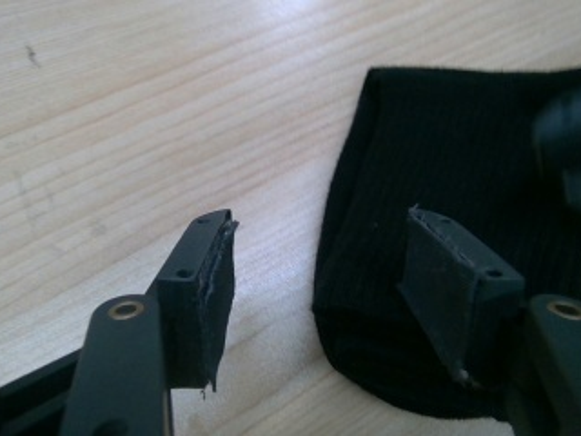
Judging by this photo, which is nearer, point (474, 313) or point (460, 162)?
point (474, 313)

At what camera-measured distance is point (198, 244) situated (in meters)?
0.082

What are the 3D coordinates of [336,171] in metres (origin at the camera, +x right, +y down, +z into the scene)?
(0.018, -0.019, 0.160)

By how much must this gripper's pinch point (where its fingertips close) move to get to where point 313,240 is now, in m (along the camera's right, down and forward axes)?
(0.002, 0.001, 0.034)

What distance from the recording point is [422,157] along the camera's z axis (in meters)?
0.160

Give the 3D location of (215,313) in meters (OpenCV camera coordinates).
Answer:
(-0.015, 0.019, 0.079)

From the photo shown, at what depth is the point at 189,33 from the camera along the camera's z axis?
19.2cm

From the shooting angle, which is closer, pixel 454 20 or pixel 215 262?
pixel 215 262

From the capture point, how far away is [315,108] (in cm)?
17.6

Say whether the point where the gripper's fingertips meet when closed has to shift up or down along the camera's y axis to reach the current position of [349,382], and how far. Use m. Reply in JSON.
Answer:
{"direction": "down", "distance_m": 0.045}

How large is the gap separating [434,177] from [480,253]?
0.083m

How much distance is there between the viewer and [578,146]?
0.331 feet

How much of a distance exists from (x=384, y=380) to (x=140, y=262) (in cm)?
9.0

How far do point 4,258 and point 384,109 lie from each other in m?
0.159

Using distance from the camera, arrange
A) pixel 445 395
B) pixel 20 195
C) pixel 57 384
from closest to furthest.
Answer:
pixel 57 384 → pixel 445 395 → pixel 20 195

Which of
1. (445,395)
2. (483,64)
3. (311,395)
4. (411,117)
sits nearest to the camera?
(445,395)

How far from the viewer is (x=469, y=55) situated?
7.71 inches

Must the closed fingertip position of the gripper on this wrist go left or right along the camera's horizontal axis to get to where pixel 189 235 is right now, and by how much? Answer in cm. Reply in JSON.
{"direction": "left", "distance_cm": 2.8}

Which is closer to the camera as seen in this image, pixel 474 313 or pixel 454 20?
pixel 474 313

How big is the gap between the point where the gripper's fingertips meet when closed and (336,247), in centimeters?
1.9

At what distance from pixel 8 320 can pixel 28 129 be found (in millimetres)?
81

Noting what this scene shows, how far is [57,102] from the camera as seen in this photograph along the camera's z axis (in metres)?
0.169

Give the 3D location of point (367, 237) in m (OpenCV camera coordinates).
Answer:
(0.026, 0.006, 0.132)

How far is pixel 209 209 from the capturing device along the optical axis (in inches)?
5.93

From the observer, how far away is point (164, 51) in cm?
18.6

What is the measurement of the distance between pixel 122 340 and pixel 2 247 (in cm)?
11.3

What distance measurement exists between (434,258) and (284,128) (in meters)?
0.104
